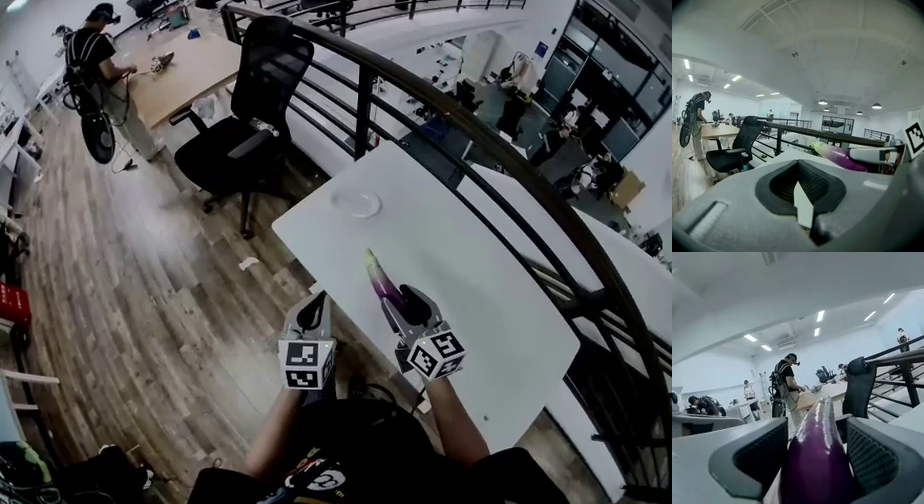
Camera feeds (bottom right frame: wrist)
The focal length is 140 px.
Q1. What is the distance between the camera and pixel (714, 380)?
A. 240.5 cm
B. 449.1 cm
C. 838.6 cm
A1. B.

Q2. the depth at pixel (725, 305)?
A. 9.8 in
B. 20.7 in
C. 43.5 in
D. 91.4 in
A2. D.

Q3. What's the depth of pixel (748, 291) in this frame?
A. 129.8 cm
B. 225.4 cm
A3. B.

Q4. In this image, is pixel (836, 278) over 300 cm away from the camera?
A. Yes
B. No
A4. B.

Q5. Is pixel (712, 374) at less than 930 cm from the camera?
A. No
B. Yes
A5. B.

